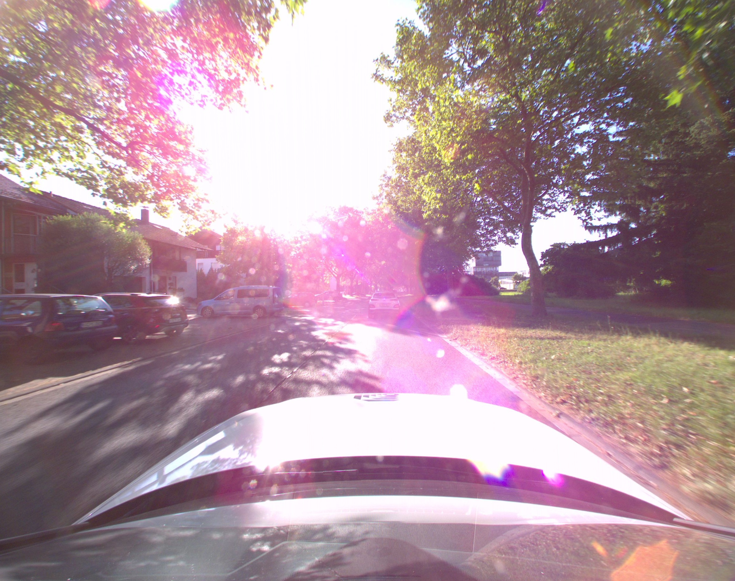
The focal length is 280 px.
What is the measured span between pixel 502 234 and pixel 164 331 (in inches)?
984

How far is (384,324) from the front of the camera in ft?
40.9

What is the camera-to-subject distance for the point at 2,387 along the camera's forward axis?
4386 mm

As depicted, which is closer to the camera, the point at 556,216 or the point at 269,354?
the point at 269,354

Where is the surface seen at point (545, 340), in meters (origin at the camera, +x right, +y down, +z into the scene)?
(4.37, 1.29, 6.96)

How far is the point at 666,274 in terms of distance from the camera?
20.4 m

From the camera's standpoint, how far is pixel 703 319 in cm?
937

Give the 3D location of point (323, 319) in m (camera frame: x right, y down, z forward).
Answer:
(-2.71, 1.66, 15.05)

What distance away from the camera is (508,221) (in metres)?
14.1

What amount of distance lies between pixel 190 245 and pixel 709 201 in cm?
3890

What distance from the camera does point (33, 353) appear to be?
5687 mm

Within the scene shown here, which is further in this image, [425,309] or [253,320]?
[425,309]

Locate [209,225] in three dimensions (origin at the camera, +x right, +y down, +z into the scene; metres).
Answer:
(-6.39, -2.45, 10.75)

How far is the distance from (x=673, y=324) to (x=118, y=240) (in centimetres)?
2547

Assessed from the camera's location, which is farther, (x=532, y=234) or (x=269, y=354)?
(x=532, y=234)

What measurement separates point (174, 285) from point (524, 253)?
1135 inches

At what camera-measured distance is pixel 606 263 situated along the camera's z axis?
790 inches

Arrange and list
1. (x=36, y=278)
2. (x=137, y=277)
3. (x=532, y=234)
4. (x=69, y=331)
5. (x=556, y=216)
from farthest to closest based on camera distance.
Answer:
(x=137, y=277), (x=36, y=278), (x=556, y=216), (x=532, y=234), (x=69, y=331)

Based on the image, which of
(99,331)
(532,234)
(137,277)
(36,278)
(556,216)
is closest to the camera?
(99,331)

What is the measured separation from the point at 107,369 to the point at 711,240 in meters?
29.7

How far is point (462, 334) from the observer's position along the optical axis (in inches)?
336

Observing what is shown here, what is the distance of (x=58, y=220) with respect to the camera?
48.5 ft

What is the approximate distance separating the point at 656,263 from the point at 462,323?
16.0m
